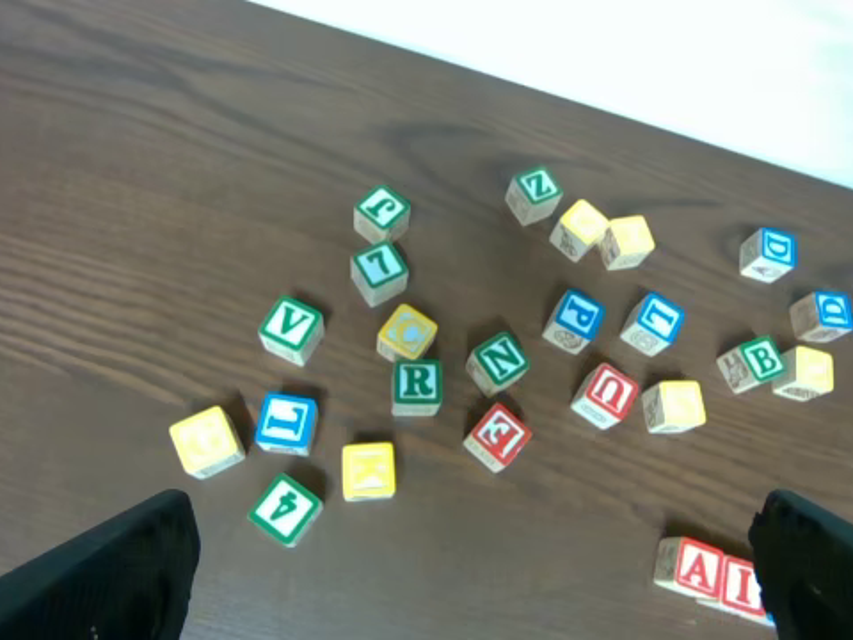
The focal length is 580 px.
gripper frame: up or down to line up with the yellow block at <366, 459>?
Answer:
down
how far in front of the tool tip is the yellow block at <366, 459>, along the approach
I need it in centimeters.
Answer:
20.2
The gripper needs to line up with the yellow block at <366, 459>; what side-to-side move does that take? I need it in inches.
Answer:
2.5 left
